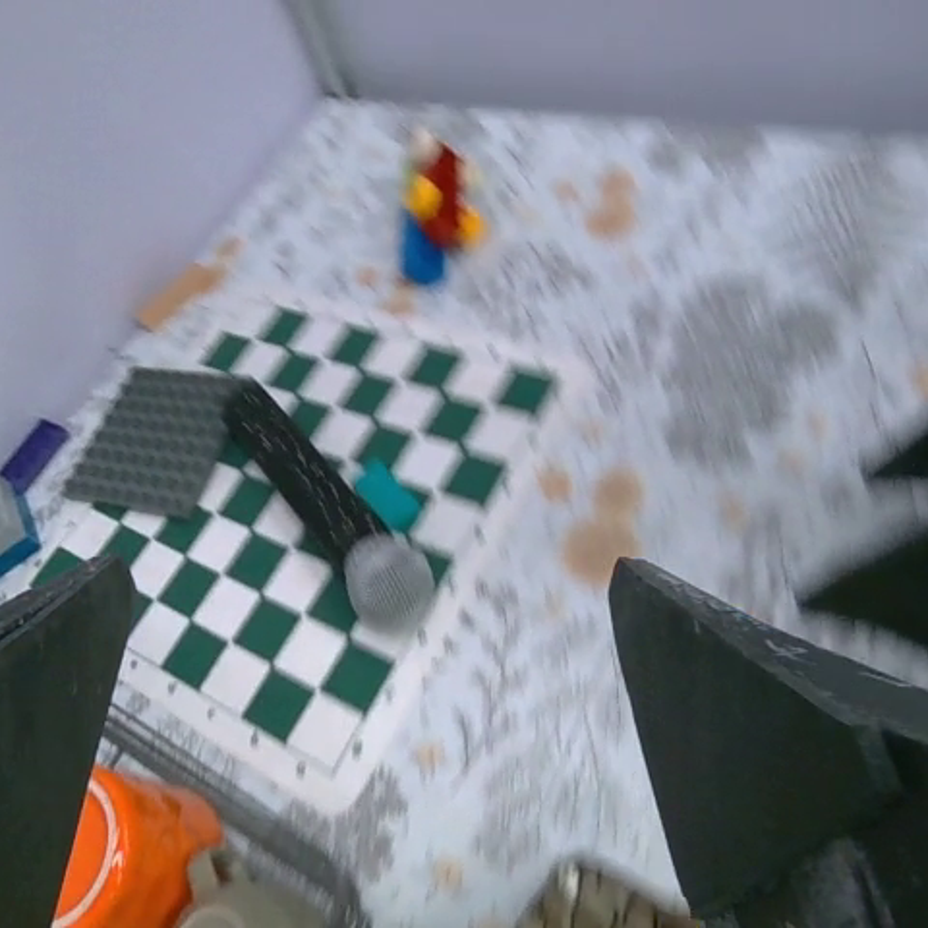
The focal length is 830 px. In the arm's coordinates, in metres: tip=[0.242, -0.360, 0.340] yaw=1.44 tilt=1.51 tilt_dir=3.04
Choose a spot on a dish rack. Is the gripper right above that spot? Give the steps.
Dish rack: pixel (289, 861)
Spot straight below the gripper: (583, 873)
Error right in the image ≈ -0.162 m
Error up in the image ≈ 0.022 m
Image right, in the arm's axes = (cos(yaw), sin(yaw)) = (cos(1.44), sin(1.44)) = (0.130, 0.991)
Image up, in the arm's axes = (-sin(yaw), cos(yaw)) = (-0.991, 0.130)
Move = error right · image right + error up · image up = -0.162 · (0.130, 0.991) + 0.022 · (-0.991, 0.130) = (-0.043, -0.158) m
Goal = tip + move = (0.242, -0.360) + (-0.043, -0.158) = (0.199, -0.518) m
Distance to move = √((-0.043)² + (-0.158)²) = 0.164 m
Lined up (within 0.02 m)? 0.164 ≥ 0.02, so no
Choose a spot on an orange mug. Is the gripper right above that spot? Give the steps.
Orange mug: pixel (151, 826)
Spot straight below the gripper: (583, 873)
Error right in the image ≈ -0.193 m
Error up in the image ≈ 0.022 m
Image right, in the arm's axes = (cos(yaw), sin(yaw)) = (cos(1.44), sin(1.44)) = (0.130, 0.991)
Image up, in the arm's axes = (-sin(yaw), cos(yaw)) = (-0.991, 0.130)
Move = error right · image right + error up · image up = -0.193 · (0.130, 0.991) + 0.022 · (-0.991, 0.130) = (-0.047, -0.188) m
Goal = tip + move = (0.242, -0.360) + (-0.047, -0.188) = (0.195, -0.548) m
Distance to move = √((-0.047)² + (-0.188)²) = 0.194 m
Lined up (within 0.02 m)? 0.194 ≥ 0.02, so no
